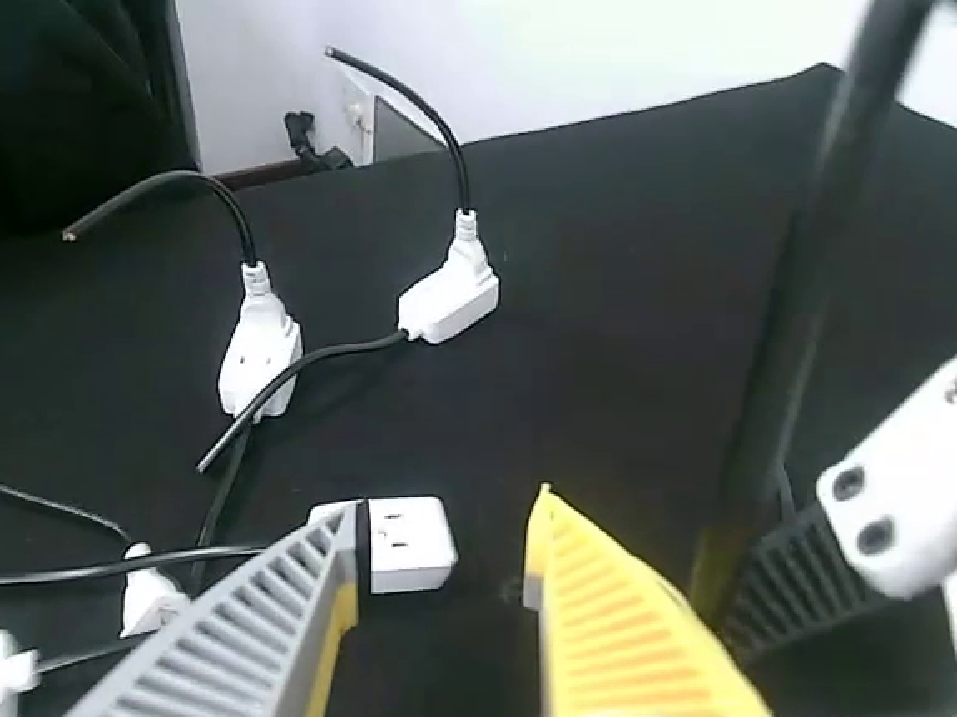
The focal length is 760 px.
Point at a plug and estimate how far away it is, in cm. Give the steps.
Position in the image: (448, 301)
Edge pixels: (437, 271), (493, 310)
Size in pixels = √((493 - 437)² + (310 - 271)²) = 68 px
Physical size ≈ 3.6 cm
Depth = focal length · physical size / size in pixels = 760 · 3.6 / 68 = 40.2 cm
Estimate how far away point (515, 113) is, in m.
1.061
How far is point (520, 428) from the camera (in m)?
0.342
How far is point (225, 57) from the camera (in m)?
1.436
